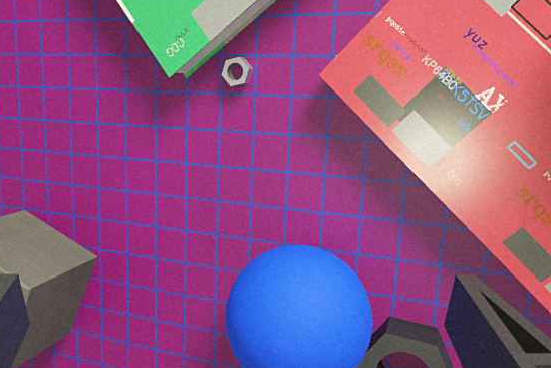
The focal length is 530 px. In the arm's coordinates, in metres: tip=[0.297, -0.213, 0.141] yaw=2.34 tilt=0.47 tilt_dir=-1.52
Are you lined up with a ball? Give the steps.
Ball: pixel (298, 320)
Spot straight below the gripper: (350, 187)
Offset right in the picture: about -0.008 m
Offset up in the picture: about -0.043 m
Picture right, in the arm's axes = (cos(yaw), sin(yaw)) = (cos(2.34), sin(2.34)) = (-0.696, 0.718)
Picture up, in the arm's axes = (-sin(yaw), cos(yaw)) = (-0.718, -0.696)
Move = offset right * picture right + offset up * picture up = -0.008 * (-0.696, 0.718) + (-0.043) * (-0.718, -0.696) = (0.036, 0.024) m
New position = tip + move = (0.297, -0.213) + (0.036, 0.024) = (0.333, -0.189) m
Length of the move = sqrt(0.036^2 + 0.024^2) = 0.043 m
Lined up (within 0.02 m)? 0.043 >= 0.02, so no
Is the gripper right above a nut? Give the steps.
Nut: pixel (229, 68)
Spot straight below the gripper: (350, 187)
Offset right in the picture: about -0.061 m
Offset up in the picture: about 0.058 m
Picture right, in the arm's axes = (cos(yaw), sin(yaw)) = (cos(2.34), sin(2.34)) = (-0.696, 0.718)
Picture up, in the arm's axes = (-sin(yaw), cos(yaw)) = (-0.718, -0.696)
Move = offset right * picture right + offset up * picture up = -0.061 * (-0.696, 0.718) + 0.058 * (-0.718, -0.696) = (0.001, -0.084) m
New position = tip + move = (0.297, -0.213) + (0.001, -0.084) = (0.298, -0.297) m
Length of the move = sqrt(0.001^2 + (-0.084)^2) = 0.084 m
Lined up (within 0.02 m)? 0.084 >= 0.02, so no
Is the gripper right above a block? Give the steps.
Block: pixel (23, 252)
Spot straight below the gripper: (350, 187)
Offset right in the picture: about -0.171 m
Offset up in the picture: about -0.040 m
Picture right, in the arm's axes = (cos(yaw), sin(yaw)) = (cos(2.34), sin(2.34)) = (-0.696, 0.718)
Picture up, in the arm's axes = (-sin(yaw), cos(yaw)) = (-0.718, -0.696)
Move = offset right * picture right + offset up * picture up = -0.171 * (-0.696, 0.718) + (-0.040) * (-0.718, -0.696) = (0.148, -0.095) m
New position = tip + move = (0.297, -0.213) + (0.148, -0.095) = (0.445, -0.308) m
Length of the move = sqrt(0.148^2 + (-0.095)^2) = 0.176 m
Lined up (within 0.02 m)? 0.176 >= 0.02, so no
